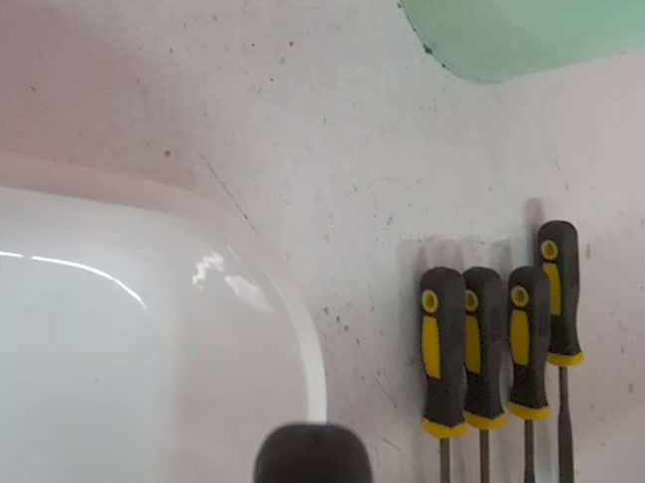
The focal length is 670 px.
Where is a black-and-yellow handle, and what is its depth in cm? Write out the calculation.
Location: (445, 294)
Edges: (442, 267), (443, 438)
Size in the image = √((443 − 442)² + (438 − 267)²) = 171 px
Actual size ≈ 6.3 cm
Distance = focal length × actual size ÷ size in the image = 670 × 6.3 ÷ 171 = 24.7 cm
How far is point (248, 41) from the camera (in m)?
0.228
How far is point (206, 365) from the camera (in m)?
0.203
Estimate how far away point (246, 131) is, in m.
0.226
